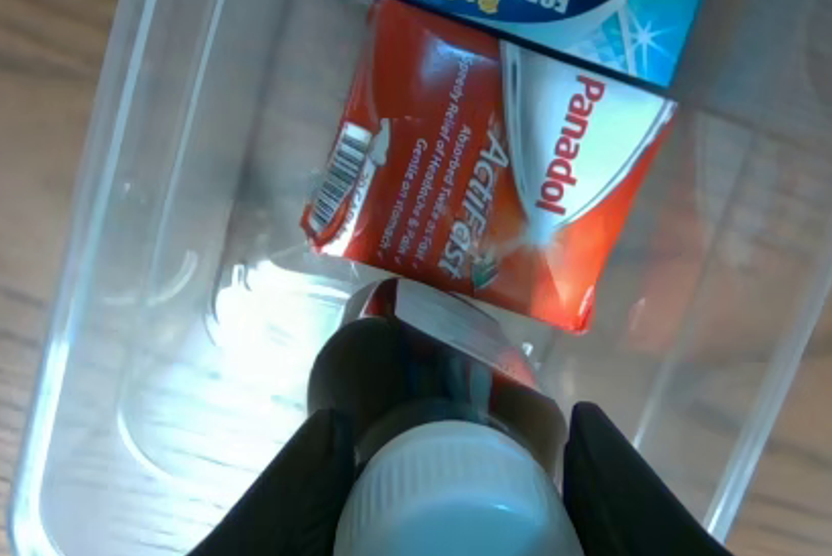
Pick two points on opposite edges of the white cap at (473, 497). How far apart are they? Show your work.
Physical size ~ 2.4 cm
Edge pixels: (348, 497), (558, 497)
Size in the image = 558 - 348 = 210 px
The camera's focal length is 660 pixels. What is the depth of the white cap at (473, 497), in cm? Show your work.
Depth = focal length * physical size / size in the image = 660 * 2.4 / 210 = 7.5 cm
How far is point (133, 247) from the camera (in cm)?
20.7
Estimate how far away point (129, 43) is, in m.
0.197
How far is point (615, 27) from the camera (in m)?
0.175
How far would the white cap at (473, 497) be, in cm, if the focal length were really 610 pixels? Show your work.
Depth = focal length * physical size / size in the image = 610 * 2.4 / 210 = 7.0 cm
